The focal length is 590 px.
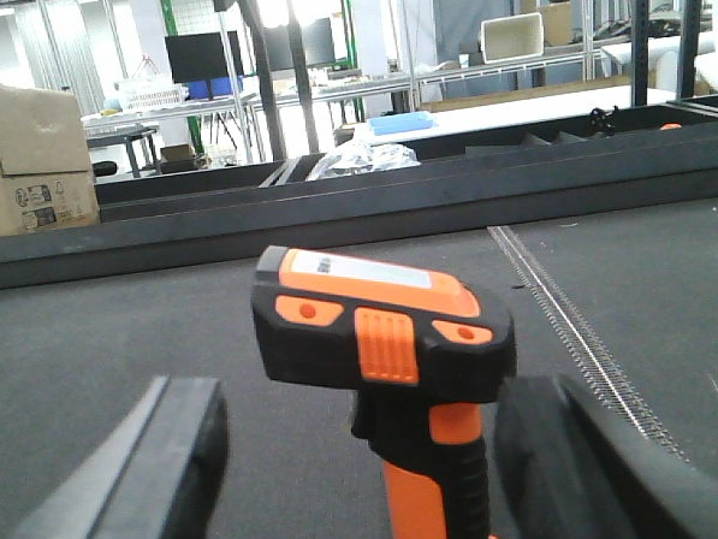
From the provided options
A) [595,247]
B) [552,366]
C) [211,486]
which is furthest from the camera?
[595,247]

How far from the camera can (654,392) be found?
16.77 inches

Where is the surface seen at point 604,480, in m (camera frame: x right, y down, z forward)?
(0.036, 0.031, 0.089)

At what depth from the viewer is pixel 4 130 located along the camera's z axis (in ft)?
2.808

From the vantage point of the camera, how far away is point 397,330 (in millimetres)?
212

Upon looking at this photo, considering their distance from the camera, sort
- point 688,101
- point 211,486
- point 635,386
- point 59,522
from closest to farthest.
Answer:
point 59,522, point 211,486, point 635,386, point 688,101

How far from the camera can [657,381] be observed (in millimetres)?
436

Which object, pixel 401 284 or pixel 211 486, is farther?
pixel 401 284

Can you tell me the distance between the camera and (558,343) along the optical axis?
50.4cm

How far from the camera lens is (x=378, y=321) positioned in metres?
0.213

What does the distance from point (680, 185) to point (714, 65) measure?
2.553 ft

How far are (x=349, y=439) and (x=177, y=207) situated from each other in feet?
2.555

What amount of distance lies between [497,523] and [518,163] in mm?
788

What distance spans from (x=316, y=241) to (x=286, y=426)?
0.413m

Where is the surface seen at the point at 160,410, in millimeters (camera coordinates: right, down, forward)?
(-33, 23, 99)

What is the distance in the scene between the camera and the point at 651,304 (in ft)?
1.786

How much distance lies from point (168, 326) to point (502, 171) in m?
0.464

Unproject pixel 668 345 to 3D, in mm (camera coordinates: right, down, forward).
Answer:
(245, 61, 478)

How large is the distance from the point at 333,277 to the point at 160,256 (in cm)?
67.9

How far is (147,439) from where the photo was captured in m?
0.092

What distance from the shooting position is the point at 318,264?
23.0cm

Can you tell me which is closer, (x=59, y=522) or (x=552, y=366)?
(x=59, y=522)

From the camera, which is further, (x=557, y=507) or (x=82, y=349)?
(x=82, y=349)
